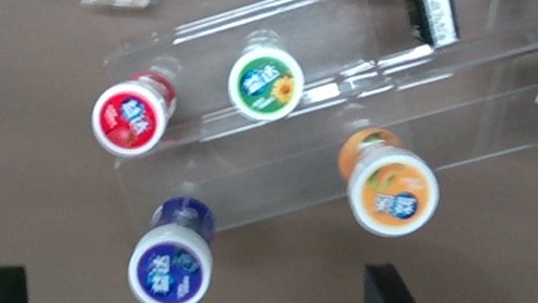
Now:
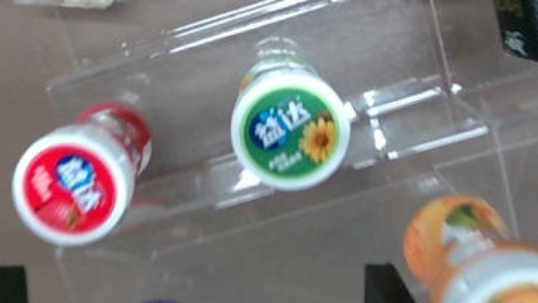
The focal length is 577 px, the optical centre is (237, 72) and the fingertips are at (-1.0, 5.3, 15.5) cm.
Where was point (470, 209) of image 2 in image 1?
[378, 134]
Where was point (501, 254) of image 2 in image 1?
[385, 148]
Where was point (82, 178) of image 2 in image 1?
[136, 112]
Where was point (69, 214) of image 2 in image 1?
[127, 135]
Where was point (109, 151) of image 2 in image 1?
[153, 95]
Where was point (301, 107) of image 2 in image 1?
[273, 69]
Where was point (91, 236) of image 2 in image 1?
[141, 150]
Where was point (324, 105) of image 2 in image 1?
[288, 67]
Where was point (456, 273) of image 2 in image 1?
[359, 161]
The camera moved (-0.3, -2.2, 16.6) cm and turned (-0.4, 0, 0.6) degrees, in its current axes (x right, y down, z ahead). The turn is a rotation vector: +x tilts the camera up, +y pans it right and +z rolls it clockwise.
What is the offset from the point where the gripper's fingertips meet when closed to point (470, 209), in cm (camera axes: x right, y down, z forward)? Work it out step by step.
In image 1: (378, 134)
Lens distortion: small
Corrected for the turn = (378, 134) rotated by (0.4, 0, -0.6) degrees = (379, 128)
Parallax in x = 379 − 470 = -91 px
Pixels from centre = 379 − 237 = 142 px
Depth = (focal length × move right − pixels from centre × move ahead) / parallax = (577 × (-0.3) − 142 × 16.6) / (-91) = (-173.1 − 2357.2) / (-91) = -2530.3 / (-91) = 27.8 cm
Right of the camera = (x − centre x) × depth / focal length = (470 − 237) × 27.8 / 577 = 11.2 cm
Down from the camera = (y − centre y) × depth / focal length = (209 − 72) × 27.8 / 577 = 6.6 cm
From the fingertips = (right, down, depth) − fingertips = (11.2, 6.6, 27.8) − (-1.0, 5.3, 15.5) = (12.2, 1.3, 12.3) cm
Between the fingers? no
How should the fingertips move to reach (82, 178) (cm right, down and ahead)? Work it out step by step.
In image 1: (136, 112)
Lens distortion: small
Corrected for the turn = (136, 112) rotated by (0.4, 0, -0.6) degrees = (136, 109)
Parallax in y = 109 − 178 = -69 px
Pixels from centre = 109 − 72 = 37 px
Depth = (focal length × move down − pixels from centre × move ahead) / parallax = (577 × (-2.2) − 37 × 16.6) / (-69) = (-1269.4 − 614.2) / (-69) = -1883.6 / (-69) = 27.3 cm
Right of the camera = (x − centre x) × depth / focal length = (82 − 237) × 27.3 / 577 = -7.3 cm
Down from the camera = (y − centre y) × depth / focal length = (178 − 72) × 27.3 / 577 = 5.0 cm
From the fingertips = (right, down, depth) − fingertips = (-7.3, 5.0, 27.3) − (-1.0, 5.3, 15.5) = (-6.3, -0.3, 11.8) cm
Between the fingers? no
